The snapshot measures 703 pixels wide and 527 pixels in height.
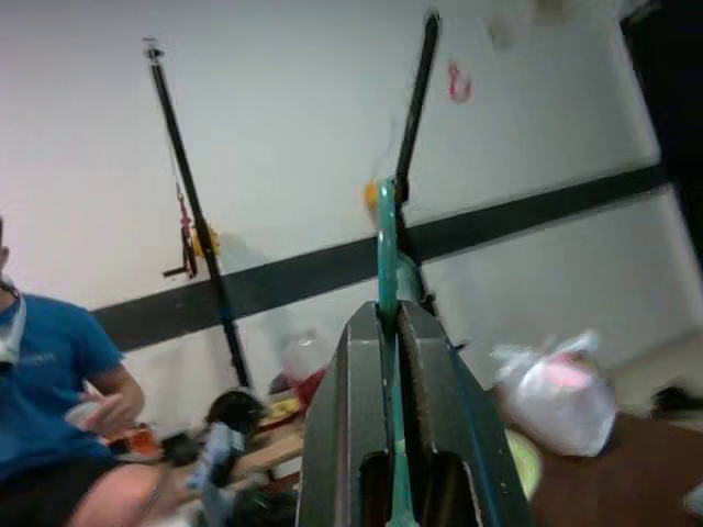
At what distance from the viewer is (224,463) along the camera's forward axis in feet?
1.50

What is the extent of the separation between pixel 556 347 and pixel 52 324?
3.838ft

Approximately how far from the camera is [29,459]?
0.99 meters

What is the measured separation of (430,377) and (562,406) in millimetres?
778

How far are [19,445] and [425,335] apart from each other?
1.25 m

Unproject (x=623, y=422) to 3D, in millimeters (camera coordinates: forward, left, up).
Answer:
(787, -486, -296)

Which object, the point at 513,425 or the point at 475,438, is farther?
the point at 513,425

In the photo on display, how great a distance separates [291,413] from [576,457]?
2.763 ft

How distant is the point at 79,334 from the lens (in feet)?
3.69

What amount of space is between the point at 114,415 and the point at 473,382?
1.08m

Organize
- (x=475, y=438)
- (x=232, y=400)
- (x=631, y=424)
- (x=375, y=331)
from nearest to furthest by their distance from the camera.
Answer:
(x=475, y=438) → (x=375, y=331) → (x=631, y=424) → (x=232, y=400)

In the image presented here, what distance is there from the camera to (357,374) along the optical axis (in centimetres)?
7.7

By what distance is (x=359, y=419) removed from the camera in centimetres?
6.9

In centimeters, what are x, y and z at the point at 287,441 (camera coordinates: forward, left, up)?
(116.5, 17.1, -48.8)

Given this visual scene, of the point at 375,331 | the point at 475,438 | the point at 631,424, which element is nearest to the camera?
the point at 475,438

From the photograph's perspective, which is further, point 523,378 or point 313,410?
point 523,378

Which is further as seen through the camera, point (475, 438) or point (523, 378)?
point (523, 378)

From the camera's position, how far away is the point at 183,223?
1626mm

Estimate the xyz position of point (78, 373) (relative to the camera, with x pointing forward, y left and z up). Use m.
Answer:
(1.124, 0.699, -0.299)

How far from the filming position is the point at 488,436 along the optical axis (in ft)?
0.23

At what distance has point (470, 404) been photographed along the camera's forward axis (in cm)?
7.4

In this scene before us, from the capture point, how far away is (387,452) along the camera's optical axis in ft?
0.21

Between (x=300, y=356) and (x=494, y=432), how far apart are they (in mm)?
1271
